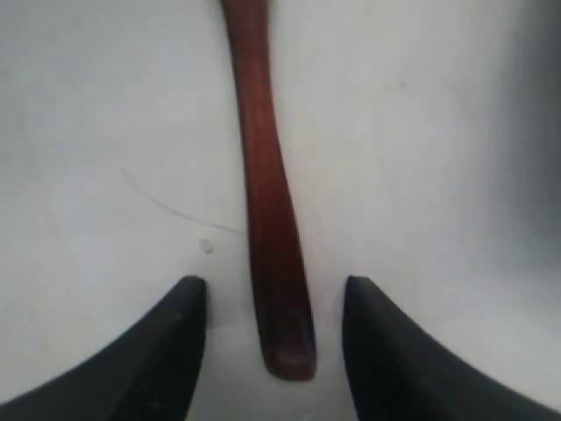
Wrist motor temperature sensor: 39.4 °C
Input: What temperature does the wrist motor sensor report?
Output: 39.4 °C
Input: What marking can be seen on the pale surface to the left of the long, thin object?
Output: A thin, curved dark line
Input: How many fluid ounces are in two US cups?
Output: 16 fluid ounces
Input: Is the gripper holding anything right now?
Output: No, its two fingers look open and don't appear to be gripping anything.
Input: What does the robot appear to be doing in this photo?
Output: It seems to be lining up to pick up a long, thin reddish-brown object.
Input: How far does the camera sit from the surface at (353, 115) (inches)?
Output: 4.2
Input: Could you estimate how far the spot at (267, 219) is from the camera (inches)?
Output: 4.2
